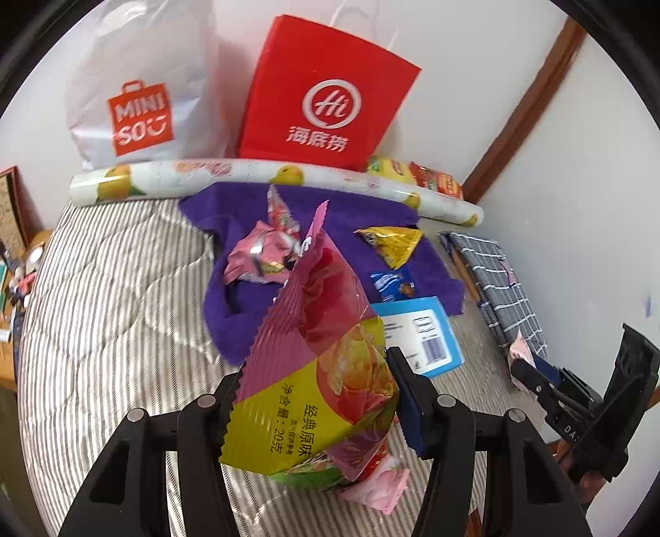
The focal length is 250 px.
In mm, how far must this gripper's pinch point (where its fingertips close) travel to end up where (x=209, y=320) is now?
120

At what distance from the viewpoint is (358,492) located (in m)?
0.155

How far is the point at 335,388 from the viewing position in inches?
3.30

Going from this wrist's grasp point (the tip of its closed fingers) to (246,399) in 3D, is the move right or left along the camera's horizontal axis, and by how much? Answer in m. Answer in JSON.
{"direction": "left", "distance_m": 0.026}

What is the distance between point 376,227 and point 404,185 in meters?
0.159

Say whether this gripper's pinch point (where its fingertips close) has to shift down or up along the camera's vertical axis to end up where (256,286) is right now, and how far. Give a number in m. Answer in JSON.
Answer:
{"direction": "up", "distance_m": 0.035}

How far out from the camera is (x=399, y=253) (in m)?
0.349

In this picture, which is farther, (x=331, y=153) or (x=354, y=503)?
(x=331, y=153)

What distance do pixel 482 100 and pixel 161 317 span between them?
80.9 cm

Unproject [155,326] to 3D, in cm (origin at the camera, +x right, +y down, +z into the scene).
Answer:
(-16.6, 3.8, 20.5)

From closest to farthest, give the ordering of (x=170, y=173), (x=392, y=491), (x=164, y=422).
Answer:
(x=164, y=422) < (x=392, y=491) < (x=170, y=173)

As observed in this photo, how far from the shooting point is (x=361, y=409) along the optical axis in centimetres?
8.2

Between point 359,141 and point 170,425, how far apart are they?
434mm

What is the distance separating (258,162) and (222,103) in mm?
115

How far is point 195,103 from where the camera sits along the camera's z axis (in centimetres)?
21.8

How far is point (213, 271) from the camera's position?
0.221 metres

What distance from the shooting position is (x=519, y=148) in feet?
1.692

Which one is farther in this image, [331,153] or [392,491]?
[331,153]

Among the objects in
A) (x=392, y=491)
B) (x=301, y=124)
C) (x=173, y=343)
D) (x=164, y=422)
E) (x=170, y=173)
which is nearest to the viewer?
(x=164, y=422)

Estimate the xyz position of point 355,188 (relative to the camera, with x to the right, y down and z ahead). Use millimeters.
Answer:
(49, -160, 386)

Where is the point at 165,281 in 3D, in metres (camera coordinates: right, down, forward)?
(-0.172, -0.006, 0.234)

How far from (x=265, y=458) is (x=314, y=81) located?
0.388m

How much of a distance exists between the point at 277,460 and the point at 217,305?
0.518ft

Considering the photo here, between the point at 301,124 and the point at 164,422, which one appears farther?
the point at 301,124

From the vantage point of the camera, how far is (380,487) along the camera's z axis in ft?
0.502

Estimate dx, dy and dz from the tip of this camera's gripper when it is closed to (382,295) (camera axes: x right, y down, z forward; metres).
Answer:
(0.073, -0.024, 0.190)

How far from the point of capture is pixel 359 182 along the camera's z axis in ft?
1.266
